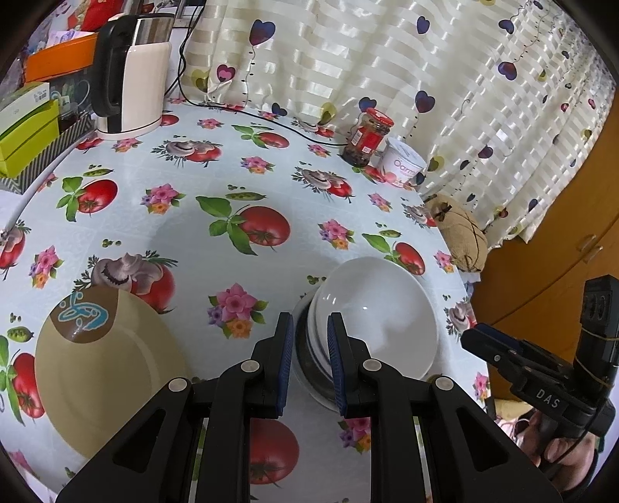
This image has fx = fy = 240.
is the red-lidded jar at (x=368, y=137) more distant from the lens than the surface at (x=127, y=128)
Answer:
yes
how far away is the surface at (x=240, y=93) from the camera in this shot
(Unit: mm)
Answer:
448 millimetres
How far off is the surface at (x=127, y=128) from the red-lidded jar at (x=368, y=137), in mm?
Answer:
469 millimetres
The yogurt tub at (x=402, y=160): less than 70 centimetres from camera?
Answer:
yes
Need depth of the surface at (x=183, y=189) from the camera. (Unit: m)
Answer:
0.275 metres
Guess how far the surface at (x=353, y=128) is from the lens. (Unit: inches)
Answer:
21.6 inches
